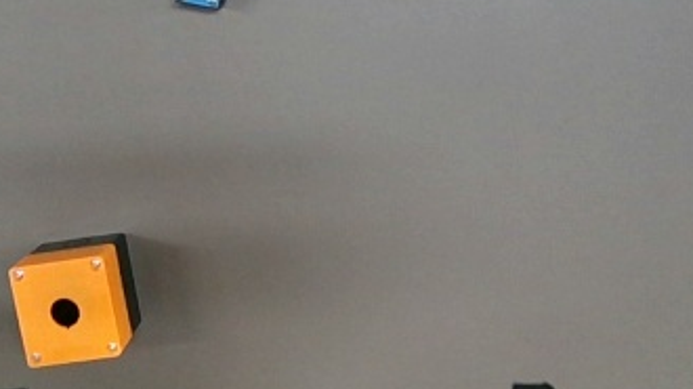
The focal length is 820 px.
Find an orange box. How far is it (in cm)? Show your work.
Location: (76, 301)
Endpoints: (65, 242), (86, 360)
Span in the image = √((86 - 65)² + (360 - 242)²) = 120 px
Actual span ≈ 8.9 cm
Distance from the camera = focal length · actual span / span in the image = 820 · 8.9 / 120 = 60.8 cm
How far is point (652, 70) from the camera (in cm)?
62.7
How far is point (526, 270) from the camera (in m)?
0.65
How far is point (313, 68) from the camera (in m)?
0.63
